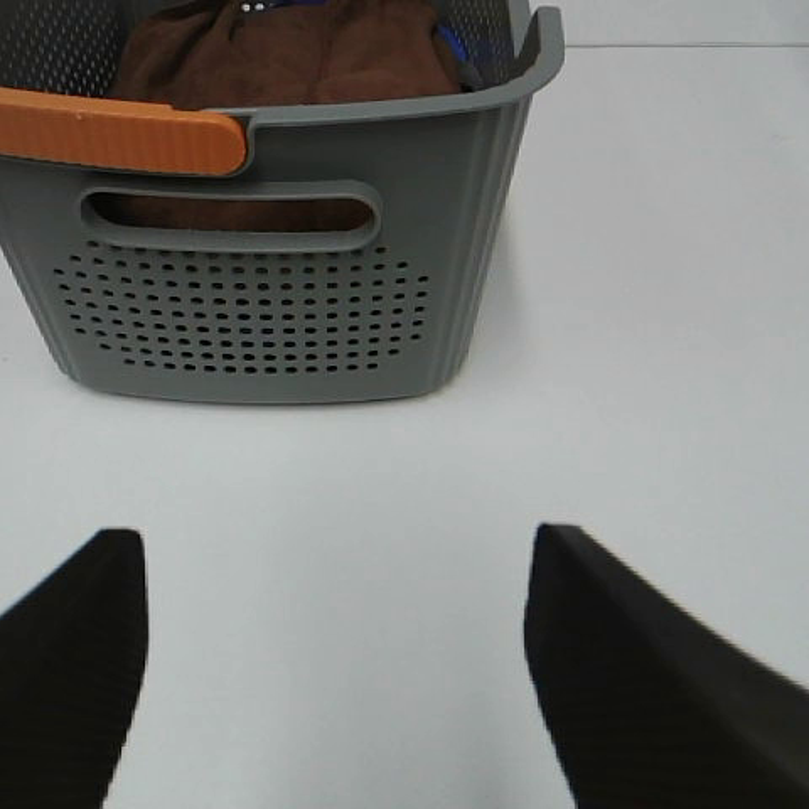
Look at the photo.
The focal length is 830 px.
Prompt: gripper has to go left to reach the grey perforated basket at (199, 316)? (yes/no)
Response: yes

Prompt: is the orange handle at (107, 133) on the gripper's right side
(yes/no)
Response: no

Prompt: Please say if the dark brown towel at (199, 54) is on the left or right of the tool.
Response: left

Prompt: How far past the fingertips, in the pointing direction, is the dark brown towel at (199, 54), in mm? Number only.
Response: 413

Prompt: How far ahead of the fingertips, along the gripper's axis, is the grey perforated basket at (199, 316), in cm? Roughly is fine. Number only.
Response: 27

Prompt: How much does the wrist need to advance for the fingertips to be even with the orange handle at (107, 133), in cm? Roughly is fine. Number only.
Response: 21

